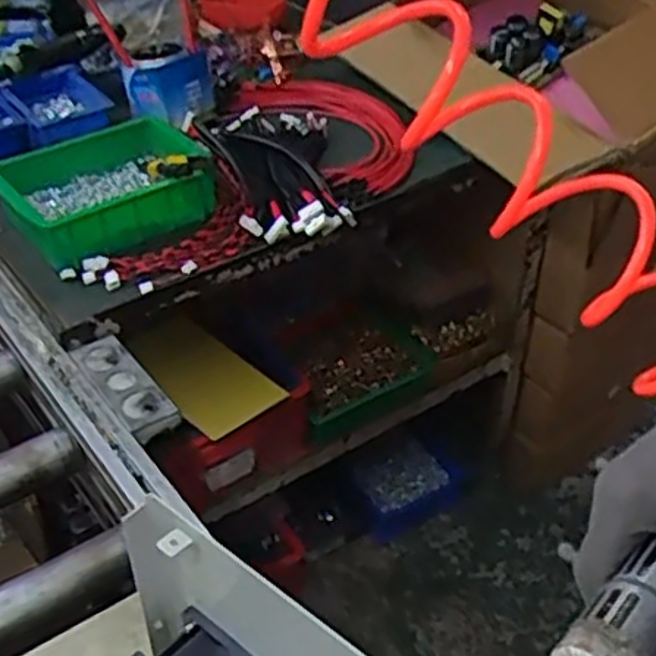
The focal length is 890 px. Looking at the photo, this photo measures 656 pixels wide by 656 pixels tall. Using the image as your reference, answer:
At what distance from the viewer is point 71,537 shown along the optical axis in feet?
3.976

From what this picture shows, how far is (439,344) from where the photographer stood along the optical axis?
149.6 centimetres

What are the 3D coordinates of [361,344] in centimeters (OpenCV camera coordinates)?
(5.5, 2.7, 147.4)

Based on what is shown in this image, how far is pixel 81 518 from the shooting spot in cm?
117.8

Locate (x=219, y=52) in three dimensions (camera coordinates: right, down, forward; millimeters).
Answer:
(-175, -440, 1459)

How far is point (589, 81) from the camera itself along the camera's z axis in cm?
124.6

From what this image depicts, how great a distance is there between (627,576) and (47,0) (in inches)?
69.22

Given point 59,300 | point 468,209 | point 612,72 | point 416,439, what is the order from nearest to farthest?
point 59,300
point 612,72
point 468,209
point 416,439

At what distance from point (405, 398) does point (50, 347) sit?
25.25 inches

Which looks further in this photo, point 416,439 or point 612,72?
point 416,439

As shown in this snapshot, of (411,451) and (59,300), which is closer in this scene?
(59,300)

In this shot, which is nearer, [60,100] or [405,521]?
[60,100]

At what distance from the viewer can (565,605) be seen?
155.2 cm

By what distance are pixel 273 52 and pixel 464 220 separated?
42.1 cm

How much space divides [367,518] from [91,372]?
2.809 feet

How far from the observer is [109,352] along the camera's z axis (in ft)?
3.117

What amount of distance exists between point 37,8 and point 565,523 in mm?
1440

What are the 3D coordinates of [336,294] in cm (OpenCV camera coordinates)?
(1.4, -5.5, 149.4)

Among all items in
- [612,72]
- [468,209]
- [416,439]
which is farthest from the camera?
[416,439]

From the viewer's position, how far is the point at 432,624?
1.528 metres

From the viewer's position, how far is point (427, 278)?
5.040 feet

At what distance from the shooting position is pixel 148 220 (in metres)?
1.068

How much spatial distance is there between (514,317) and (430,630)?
21.85 inches
